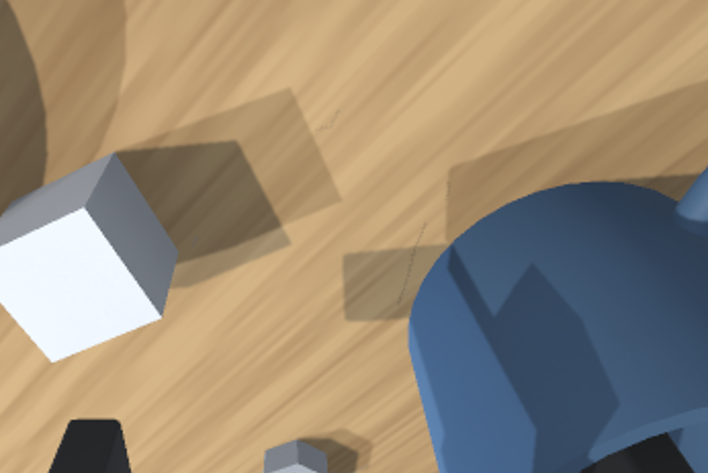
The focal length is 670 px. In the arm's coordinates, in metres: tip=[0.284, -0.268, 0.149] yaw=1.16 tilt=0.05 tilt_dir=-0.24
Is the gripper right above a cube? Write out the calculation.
Cube: at (78, 261)
Going straight down, the gripper lands at: (336, 293)
Gap right in the image ≈ -0.055 m
Gap up in the image ≈ 0.028 m
Image right, in the arm's axes = (cos(yaw), sin(yaw)) = (cos(1.16), sin(1.16)) = (0.399, 0.917)
Image up, in the arm's axes = (-sin(yaw), cos(yaw)) = (-0.917, 0.399)
Move = gap right · image right + gap up · image up = -0.055 · (0.399, 0.917) + 0.028 · (-0.917, 0.399) = (-0.048, -0.039) m
Goal = tip + move = (0.284, -0.268) + (-0.048, -0.039) = (0.236, -0.307) m
Distance to move = √((-0.048)² + (-0.039)²) = 0.062 m
Lined up (within 0.02 m)? 0.062 ≥ 0.02, so no
